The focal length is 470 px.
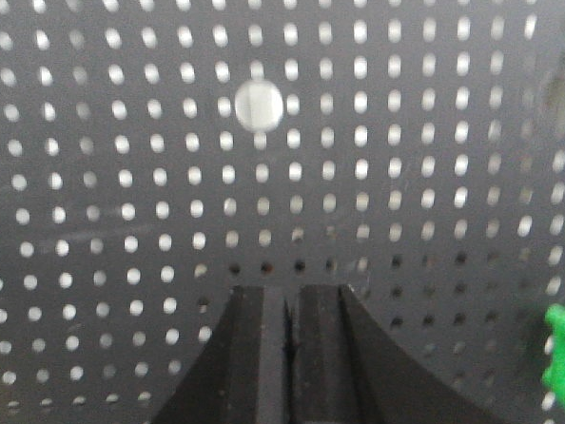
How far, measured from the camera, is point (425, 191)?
22.3 centimetres

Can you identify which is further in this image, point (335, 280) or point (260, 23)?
point (335, 280)

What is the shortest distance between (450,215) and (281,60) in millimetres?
108

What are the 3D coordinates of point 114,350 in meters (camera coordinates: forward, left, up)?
(0.233, 0.081, -0.067)

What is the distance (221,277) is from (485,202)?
0.13 metres

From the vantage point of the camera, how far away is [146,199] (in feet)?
0.72

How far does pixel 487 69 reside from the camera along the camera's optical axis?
21.3 centimetres

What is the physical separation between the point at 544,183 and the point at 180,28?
18.3cm

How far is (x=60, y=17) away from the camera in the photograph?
0.20m

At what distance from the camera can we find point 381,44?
20.9 cm

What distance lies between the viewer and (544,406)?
9.61 inches

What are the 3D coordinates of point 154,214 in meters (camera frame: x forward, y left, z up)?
(0.222, 0.060, -0.001)

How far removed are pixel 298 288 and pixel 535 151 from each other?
129mm

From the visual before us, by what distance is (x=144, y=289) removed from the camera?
0.23 m

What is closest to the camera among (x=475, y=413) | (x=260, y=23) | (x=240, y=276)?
(x=475, y=413)

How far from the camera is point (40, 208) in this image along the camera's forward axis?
8.67 inches

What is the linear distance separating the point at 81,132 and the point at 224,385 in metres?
0.17

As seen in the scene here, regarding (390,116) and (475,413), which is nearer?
(475,413)

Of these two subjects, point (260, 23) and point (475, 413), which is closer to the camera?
point (475, 413)

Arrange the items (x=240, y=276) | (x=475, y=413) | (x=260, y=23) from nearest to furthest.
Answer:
(x=475, y=413)
(x=260, y=23)
(x=240, y=276)

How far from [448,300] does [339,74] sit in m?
0.12

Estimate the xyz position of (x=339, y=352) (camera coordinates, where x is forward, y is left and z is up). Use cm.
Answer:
(9.1, -1.1, -2.7)

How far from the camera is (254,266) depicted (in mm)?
228
